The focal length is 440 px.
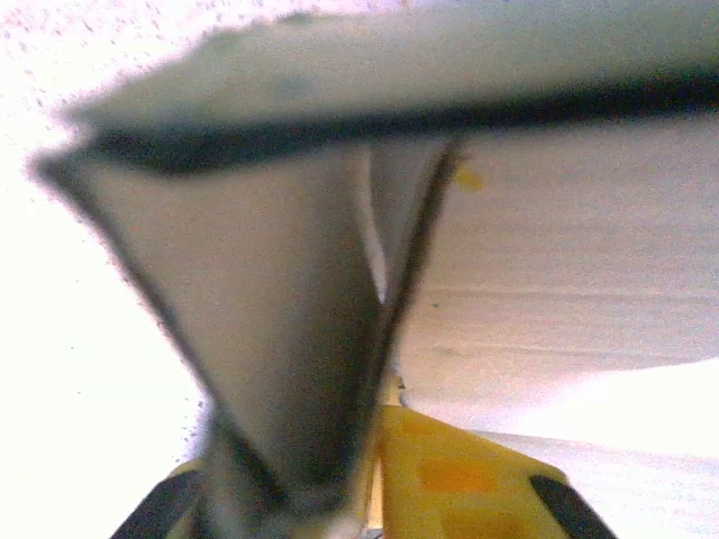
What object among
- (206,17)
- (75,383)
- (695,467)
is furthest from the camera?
(75,383)

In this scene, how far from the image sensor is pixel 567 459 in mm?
181

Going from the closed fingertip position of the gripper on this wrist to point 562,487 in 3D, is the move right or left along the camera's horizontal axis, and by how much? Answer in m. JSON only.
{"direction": "right", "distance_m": 0.027}

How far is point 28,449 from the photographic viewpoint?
0.855 ft

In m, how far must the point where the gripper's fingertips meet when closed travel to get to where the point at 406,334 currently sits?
0.105

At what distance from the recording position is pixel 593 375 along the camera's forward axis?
17.7 cm

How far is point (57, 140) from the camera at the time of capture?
0.240 metres

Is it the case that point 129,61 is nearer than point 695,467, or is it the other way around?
point 695,467

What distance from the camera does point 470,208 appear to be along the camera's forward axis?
18.6cm

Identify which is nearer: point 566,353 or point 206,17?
point 566,353

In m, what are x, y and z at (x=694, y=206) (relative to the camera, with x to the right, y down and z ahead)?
(0.127, -0.024, 0.164)

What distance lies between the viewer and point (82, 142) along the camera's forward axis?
0.229 meters

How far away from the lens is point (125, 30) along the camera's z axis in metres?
0.224

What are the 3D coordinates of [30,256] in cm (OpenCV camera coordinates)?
(-19.0, -0.7, 25.1)

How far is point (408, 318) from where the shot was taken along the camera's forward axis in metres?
0.196

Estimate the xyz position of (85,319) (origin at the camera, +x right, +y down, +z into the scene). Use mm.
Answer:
(-153, 28, 243)

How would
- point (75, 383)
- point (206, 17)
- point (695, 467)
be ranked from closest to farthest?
point (695, 467)
point (206, 17)
point (75, 383)

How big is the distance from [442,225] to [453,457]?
0.132 meters

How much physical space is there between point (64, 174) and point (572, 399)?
0.280 m

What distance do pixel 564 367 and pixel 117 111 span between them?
247 mm

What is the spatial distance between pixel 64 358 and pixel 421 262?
8.34 inches

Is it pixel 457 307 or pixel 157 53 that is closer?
pixel 457 307

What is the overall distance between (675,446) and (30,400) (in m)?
0.332

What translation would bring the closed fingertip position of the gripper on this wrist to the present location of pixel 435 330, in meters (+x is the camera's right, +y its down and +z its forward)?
(0.032, -0.007, 0.100)

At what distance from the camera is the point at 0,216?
0.254m

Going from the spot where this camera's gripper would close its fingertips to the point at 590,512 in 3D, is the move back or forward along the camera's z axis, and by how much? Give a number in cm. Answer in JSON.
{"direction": "back", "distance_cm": 3.8}

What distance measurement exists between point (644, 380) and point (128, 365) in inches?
9.77
